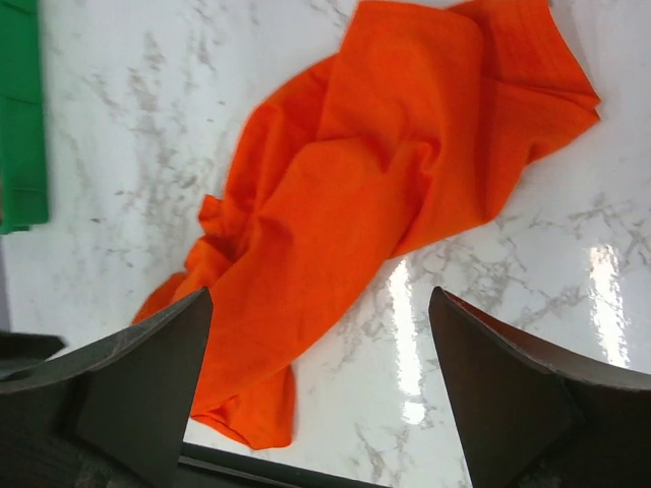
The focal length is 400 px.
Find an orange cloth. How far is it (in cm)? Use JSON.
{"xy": [397, 144], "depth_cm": 29.5}
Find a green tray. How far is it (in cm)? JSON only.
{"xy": [23, 173], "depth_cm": 54.7}
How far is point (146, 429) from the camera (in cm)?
9.6
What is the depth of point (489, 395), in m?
0.097
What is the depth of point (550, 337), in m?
0.269
